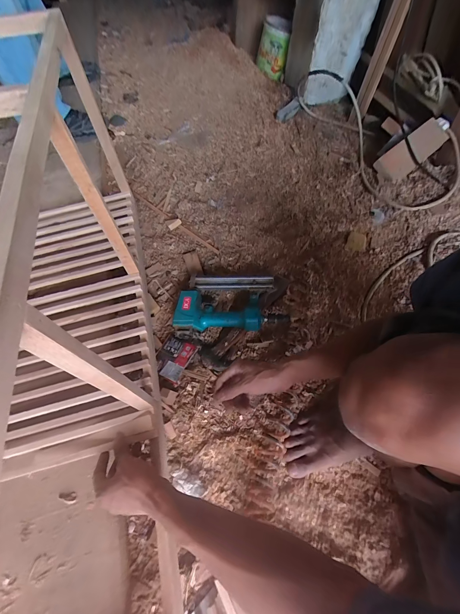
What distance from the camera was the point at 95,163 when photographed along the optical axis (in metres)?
1.02

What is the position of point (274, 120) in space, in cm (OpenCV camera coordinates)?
(18.1, -75.5, 109.2)

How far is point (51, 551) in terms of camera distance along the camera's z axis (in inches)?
16.06

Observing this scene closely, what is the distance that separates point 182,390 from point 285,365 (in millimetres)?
250

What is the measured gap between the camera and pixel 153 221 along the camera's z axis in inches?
32.83

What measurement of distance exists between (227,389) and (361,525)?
332 mm

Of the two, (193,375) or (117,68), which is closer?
(193,375)

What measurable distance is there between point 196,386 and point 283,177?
2.513 feet

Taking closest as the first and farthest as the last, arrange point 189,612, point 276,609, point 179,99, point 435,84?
point 276,609, point 189,612, point 435,84, point 179,99

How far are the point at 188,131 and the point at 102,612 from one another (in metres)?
1.34

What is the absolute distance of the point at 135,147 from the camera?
101.8cm

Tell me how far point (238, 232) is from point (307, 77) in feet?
2.83

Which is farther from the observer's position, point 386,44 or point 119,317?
point 386,44

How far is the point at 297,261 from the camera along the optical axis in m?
0.75

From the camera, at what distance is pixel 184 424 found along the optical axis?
0.53m

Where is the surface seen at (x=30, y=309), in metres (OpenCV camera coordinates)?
(-0.140, 0.002, 0.190)

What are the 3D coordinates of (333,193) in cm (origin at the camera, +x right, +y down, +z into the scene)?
(34.7, -37.9, 90.2)

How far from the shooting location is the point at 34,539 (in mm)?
415

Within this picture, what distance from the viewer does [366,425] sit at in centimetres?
20.9

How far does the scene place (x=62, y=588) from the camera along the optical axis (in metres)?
0.39

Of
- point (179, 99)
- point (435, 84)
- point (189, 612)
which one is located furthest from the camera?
point (179, 99)

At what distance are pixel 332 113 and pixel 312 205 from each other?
2.238 ft

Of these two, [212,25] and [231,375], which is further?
[212,25]
